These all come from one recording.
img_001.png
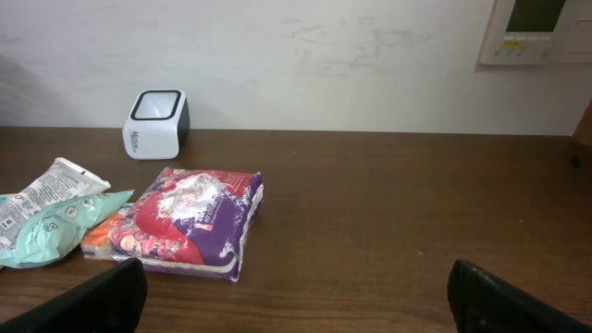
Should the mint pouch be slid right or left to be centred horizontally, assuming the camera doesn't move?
Right.
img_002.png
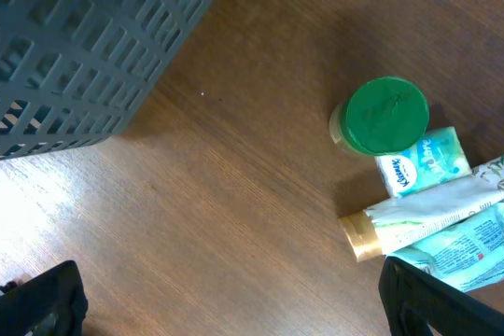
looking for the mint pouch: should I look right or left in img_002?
Right.
